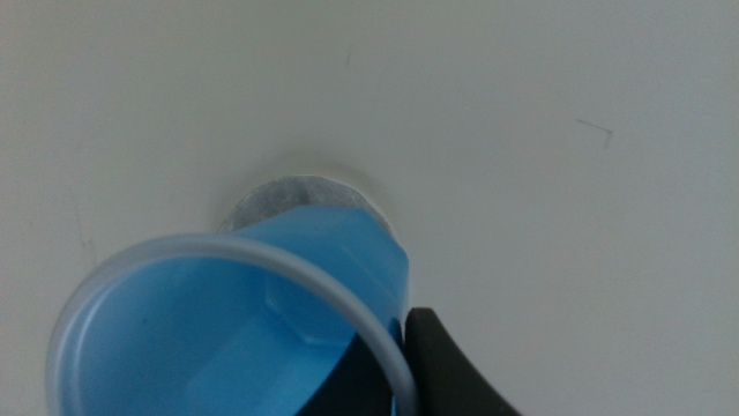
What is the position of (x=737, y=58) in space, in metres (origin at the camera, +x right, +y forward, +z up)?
(0.135, 0.191, 0.054)

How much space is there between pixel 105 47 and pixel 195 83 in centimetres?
4.9

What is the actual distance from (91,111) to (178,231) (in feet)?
0.235

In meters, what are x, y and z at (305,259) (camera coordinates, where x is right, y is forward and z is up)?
(-0.023, 0.184, -0.019)

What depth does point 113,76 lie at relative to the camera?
0.246 metres

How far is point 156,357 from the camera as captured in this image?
0.142 m

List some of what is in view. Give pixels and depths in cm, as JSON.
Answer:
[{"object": "cup mat", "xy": [277, 194], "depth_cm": 22.8}]

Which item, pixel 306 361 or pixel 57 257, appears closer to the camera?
pixel 306 361

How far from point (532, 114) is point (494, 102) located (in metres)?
0.016

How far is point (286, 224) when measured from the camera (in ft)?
0.728

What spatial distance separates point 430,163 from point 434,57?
0.043 m

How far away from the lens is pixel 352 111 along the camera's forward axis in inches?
8.70

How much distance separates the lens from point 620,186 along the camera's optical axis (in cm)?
20.4

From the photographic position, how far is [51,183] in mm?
258

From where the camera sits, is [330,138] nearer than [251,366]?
No

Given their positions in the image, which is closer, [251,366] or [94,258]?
[251,366]

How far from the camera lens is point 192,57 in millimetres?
236

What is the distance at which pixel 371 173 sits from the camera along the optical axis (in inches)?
8.68
